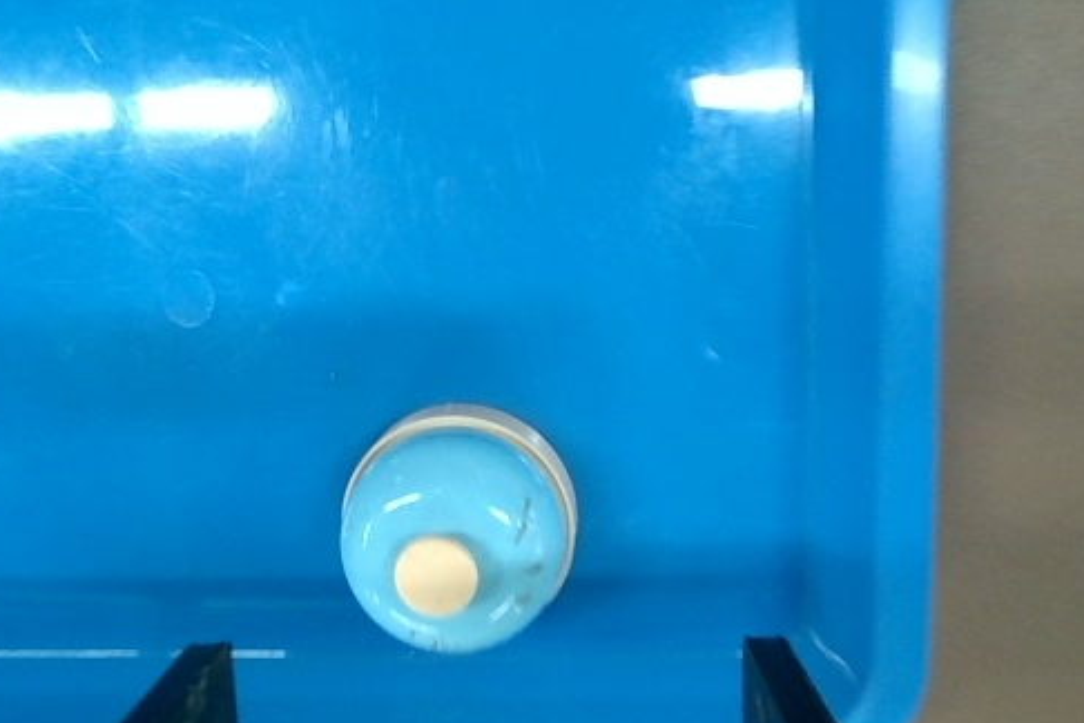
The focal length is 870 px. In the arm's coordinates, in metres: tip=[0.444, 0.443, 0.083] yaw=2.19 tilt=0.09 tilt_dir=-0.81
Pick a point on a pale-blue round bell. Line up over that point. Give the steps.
Pale-blue round bell: pixel (458, 527)
Where the gripper would land: (517, 556)
Offset right in the image: about -0.014 m
Offset up in the image: about 0.008 m
Image right, in the arm's axes = (cos(yaw), sin(yaw)) = (cos(2.19), sin(2.19)) = (-0.580, 0.814)
Image up, in the arm's axes = (-sin(yaw), cos(yaw)) = (-0.814, -0.580)
Move = offset right * image right + offset up * image up = -0.014 * (-0.580, 0.814) + 0.008 * (-0.814, -0.580) = (0.002, -0.016) m
Target = tip + move = (0.444, 0.443) + (0.002, -0.016) = (0.446, 0.427) m
Length of the move = sqrt(0.002^2 + (-0.016)^2) = 0.016 m
Lined up before the move (within 0.02 m)? 0.016 < 0.02, so yes
